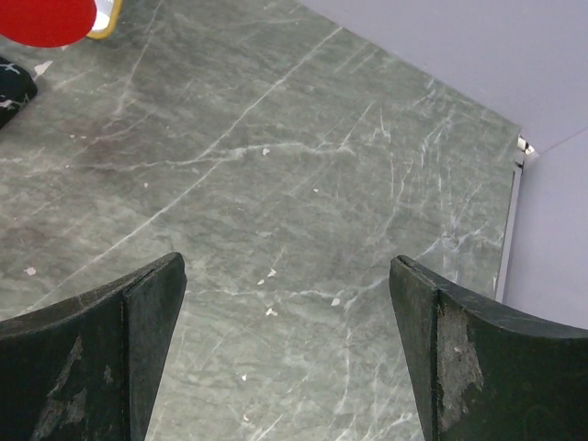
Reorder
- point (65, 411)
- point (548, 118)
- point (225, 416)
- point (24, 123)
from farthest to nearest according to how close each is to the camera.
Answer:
point (548, 118), point (24, 123), point (225, 416), point (65, 411)

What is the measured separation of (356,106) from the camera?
1.628 feet

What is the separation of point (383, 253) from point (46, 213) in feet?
1.186

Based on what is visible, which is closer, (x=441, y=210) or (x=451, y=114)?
(x=441, y=210)

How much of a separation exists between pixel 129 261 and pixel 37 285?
0.080 metres

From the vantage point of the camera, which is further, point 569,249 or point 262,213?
point 569,249

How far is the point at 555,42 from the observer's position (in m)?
0.441

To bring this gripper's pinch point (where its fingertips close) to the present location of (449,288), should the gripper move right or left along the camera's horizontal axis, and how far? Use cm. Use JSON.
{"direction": "right", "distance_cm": 4.6}

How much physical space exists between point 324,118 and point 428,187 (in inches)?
6.56

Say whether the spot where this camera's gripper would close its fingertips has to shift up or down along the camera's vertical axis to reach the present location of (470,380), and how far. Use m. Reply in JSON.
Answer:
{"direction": "down", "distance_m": 0.020}

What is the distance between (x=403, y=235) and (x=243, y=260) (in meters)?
0.202

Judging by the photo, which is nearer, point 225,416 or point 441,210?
point 225,416

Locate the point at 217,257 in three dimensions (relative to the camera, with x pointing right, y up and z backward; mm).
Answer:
(-88, -42, -381)

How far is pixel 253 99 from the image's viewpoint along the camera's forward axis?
455 millimetres

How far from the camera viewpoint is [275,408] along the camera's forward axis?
1.144 ft

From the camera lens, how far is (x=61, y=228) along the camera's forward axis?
34.9 cm

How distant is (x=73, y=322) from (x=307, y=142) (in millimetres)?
402

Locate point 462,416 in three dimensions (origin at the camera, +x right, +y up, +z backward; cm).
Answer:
(3.9, -4.8, -8.6)

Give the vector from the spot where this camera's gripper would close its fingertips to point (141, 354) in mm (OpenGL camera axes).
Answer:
(-44, -23, 45)

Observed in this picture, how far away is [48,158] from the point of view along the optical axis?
0.367 m

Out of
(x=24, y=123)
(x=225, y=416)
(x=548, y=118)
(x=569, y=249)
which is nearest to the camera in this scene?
(x=225, y=416)

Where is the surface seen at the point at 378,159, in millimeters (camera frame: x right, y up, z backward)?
(103, 77, -478)

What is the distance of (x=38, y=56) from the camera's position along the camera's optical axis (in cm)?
39.9

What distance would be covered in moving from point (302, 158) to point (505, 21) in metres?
0.306

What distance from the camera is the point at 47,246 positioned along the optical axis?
0.341 metres

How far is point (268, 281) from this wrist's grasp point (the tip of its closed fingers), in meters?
0.245

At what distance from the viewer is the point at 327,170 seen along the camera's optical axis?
451 millimetres
